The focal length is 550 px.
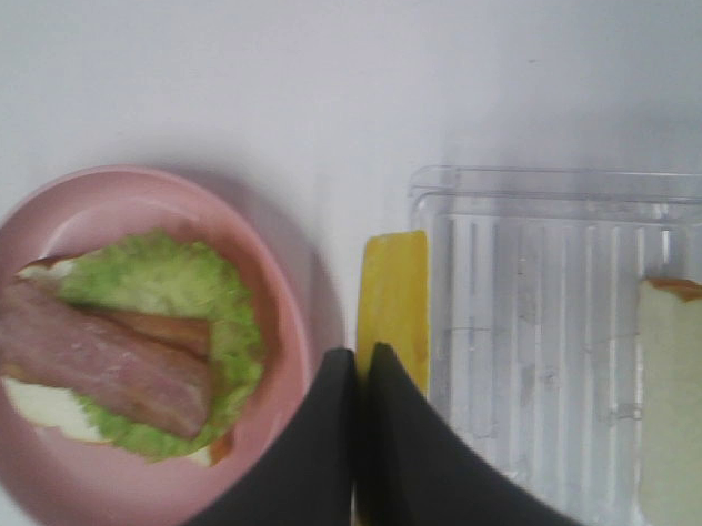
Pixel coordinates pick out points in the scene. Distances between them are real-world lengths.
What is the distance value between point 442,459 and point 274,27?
0.275 meters

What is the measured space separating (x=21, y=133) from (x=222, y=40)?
0.446ft

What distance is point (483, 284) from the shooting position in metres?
0.281

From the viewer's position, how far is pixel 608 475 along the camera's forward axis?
10.70 inches

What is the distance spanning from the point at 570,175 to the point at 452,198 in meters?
0.057

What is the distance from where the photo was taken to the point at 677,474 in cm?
22.9

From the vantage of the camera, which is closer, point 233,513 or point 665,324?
point 233,513

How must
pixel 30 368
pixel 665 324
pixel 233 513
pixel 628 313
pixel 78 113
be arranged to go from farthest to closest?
1. pixel 78 113
2. pixel 30 368
3. pixel 628 313
4. pixel 665 324
5. pixel 233 513

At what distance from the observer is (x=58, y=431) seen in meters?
0.323

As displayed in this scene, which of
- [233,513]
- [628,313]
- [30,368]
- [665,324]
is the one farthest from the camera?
[30,368]

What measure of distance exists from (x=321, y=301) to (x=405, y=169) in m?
0.083

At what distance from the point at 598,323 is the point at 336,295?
13.0 centimetres

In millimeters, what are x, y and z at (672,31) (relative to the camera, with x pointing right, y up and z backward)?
(151, 109, -261)

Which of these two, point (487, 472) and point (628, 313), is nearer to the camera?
point (487, 472)

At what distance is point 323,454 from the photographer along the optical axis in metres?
0.079

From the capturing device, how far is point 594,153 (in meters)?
0.270

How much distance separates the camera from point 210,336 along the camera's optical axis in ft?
0.923

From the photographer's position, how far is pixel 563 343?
274mm

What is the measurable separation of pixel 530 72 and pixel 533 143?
0.116 feet

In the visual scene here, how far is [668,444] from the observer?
0.238 metres

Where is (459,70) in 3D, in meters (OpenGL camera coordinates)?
(0.055, 0.098, -0.280)

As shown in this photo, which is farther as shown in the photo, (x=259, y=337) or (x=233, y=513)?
(x=259, y=337)

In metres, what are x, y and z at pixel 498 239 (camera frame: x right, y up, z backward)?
(0.074, 0.012, -0.279)
